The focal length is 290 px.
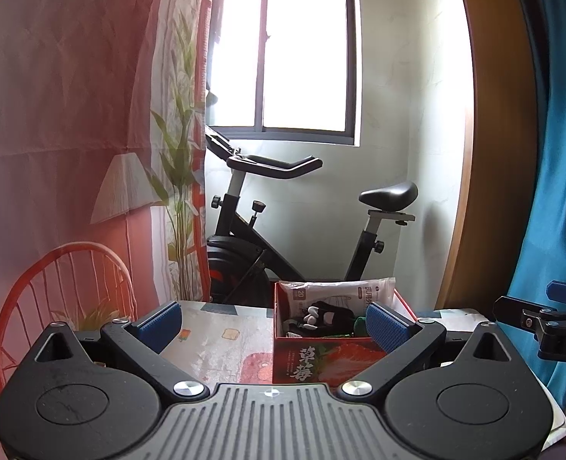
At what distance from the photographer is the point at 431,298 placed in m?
0.986

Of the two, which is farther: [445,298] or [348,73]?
[348,73]

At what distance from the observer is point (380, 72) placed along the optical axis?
1228mm

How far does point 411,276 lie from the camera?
1.236 m

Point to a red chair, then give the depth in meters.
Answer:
(63, 296), 0.337 meters

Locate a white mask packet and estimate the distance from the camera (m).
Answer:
(339, 294), 0.671 m

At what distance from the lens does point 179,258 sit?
32.88 inches

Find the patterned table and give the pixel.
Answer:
[216, 342]

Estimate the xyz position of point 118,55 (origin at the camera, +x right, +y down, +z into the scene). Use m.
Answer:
(-0.309, -0.337, 0.405)

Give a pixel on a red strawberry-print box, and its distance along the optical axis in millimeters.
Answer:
[316, 359], 493 millimeters

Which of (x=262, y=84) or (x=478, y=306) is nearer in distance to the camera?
(x=478, y=306)

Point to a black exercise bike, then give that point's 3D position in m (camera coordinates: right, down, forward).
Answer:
(266,251), at (-0.069, 0.090, 1.184)

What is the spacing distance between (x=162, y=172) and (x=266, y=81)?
1013mm

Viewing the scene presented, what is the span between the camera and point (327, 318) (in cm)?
60.5

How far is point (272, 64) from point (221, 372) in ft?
4.852

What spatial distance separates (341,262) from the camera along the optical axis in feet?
4.878

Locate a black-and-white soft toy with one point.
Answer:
[324, 317]

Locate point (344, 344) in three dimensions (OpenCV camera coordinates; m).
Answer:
(0.113, 0.208, 0.485)

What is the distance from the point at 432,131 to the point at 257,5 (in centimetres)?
121.3

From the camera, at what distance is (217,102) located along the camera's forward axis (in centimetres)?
149.2

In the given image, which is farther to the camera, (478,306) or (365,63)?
(365,63)

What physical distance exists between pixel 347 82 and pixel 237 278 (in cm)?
116.4

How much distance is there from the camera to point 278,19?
51.45 inches
